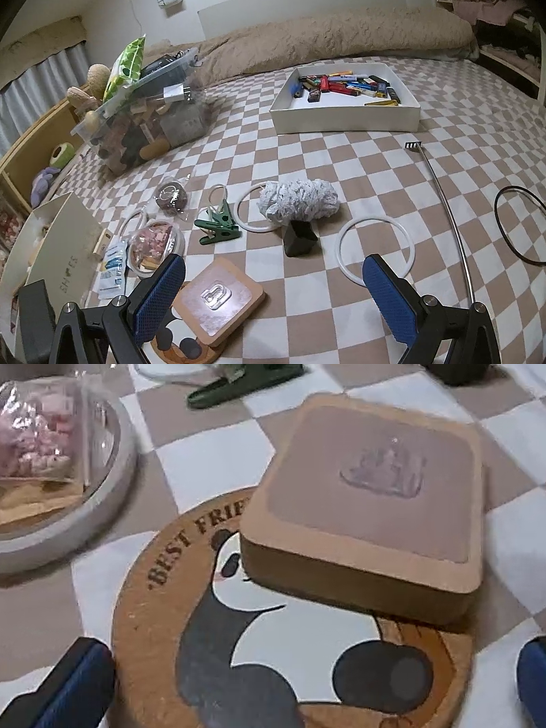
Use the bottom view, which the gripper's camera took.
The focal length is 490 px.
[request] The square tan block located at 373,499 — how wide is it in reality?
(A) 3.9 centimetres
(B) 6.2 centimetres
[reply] B
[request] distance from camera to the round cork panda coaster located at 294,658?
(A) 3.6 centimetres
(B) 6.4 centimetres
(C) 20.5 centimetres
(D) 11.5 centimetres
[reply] D
